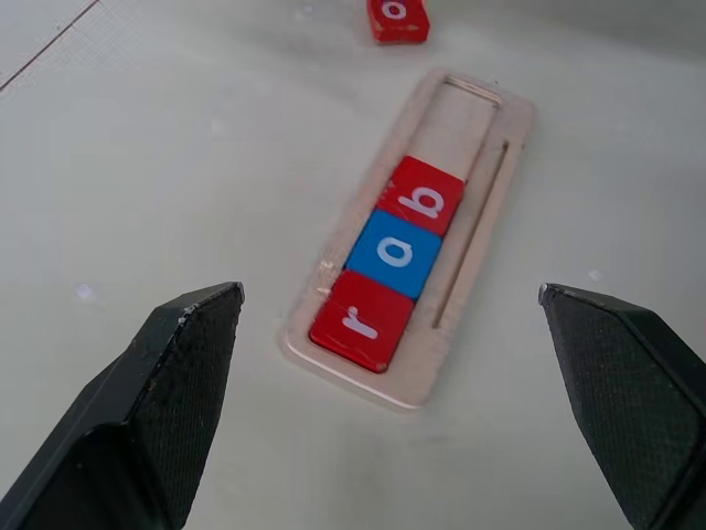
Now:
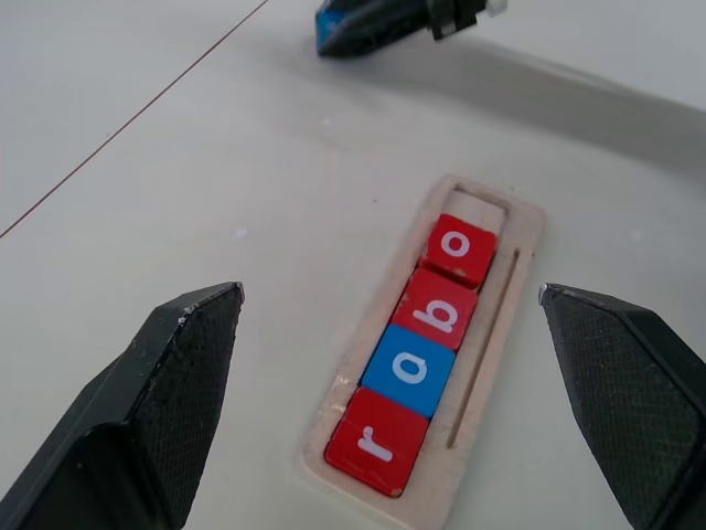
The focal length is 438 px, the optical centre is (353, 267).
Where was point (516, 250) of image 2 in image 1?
[505, 142]
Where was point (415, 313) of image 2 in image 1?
[400, 199]
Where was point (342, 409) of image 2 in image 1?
[326, 291]
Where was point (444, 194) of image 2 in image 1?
[431, 87]
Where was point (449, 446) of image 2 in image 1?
[434, 326]
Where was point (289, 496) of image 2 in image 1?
[274, 373]
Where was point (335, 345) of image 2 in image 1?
[319, 233]
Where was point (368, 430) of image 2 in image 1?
[353, 310]
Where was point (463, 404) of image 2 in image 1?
[449, 288]
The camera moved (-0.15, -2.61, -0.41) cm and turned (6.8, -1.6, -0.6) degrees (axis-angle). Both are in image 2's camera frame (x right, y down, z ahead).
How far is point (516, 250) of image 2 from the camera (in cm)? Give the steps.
In image 1: (505, 142)
Lens distortion: small
Corrected for the turn = (505, 142) rotated by (-6.8, 1.6, 0.6) degrees = (516, 197)
Parallax in y = 197 - 250 = -53 px
Pixels from centre = 197 - 267 = -70 px
Depth = (focal length · move down - pixels from centre · move ahead) / parallax = (438 · (-2.61) - (-70) · (-0.41)) / (-53) = (-1143.18 - 28.7) / (-53) = -1171.88 / (-53) = 22.1 cm
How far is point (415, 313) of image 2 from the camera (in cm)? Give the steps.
In image 1: (400, 199)
Lens distortion: small
Corrected for the turn = (400, 199) rotated by (-6.8, 1.6, 0.6) degrees = (412, 252)
Parallax in y = 252 - 313 = -61 px
Pixels from centre = 252 - 267 = -15 px
Depth = (focal length · move down - pixels from centre · move ahead) / parallax = (438 · (-2.61) - (-15) · (-0.41)) / (-61) = (-1143.18 - 6.15) / (-61) = -1149.33 / (-61) = 18.8 cm
